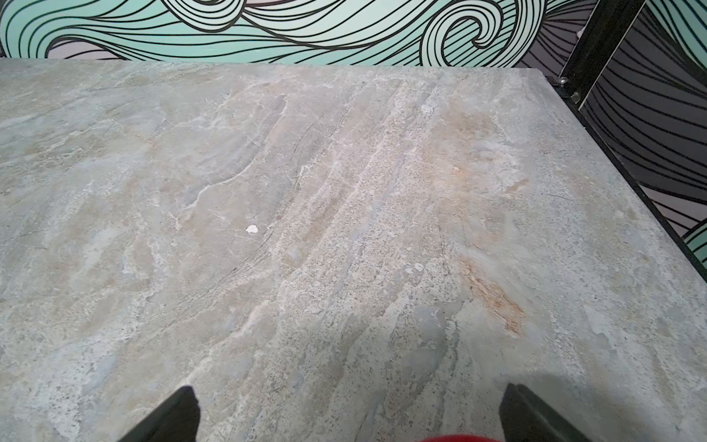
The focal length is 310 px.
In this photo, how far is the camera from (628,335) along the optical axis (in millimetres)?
187

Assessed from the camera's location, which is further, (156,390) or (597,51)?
(597,51)

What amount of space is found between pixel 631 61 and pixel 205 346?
19.27 inches

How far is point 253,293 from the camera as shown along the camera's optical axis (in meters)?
0.20

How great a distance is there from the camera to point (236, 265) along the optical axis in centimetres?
20.8

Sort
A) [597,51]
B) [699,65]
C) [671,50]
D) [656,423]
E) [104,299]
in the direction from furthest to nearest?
[597,51] > [671,50] > [699,65] > [104,299] > [656,423]

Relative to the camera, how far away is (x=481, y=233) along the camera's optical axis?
0.23m

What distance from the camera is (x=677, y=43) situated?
0.30 meters

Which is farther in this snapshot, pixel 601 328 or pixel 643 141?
pixel 643 141

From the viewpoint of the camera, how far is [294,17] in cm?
38.2

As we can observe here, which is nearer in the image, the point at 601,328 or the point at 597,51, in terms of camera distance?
the point at 601,328

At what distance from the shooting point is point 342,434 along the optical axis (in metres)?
0.15

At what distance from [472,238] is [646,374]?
0.382 feet

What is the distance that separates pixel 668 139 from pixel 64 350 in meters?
0.51

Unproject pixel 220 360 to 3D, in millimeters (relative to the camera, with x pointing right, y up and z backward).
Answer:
(-75, -73, -170)

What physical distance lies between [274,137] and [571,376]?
0.28 m

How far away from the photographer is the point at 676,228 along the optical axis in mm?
293

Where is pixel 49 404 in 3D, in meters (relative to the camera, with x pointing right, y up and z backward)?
(-0.155, -0.088, -0.153)

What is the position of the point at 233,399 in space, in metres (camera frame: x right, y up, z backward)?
(-0.062, -0.087, -0.158)

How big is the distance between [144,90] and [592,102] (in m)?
0.54

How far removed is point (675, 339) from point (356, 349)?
0.629 ft

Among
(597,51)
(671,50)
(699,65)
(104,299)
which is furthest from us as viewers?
(597,51)

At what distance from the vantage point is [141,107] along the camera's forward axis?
1.061 feet
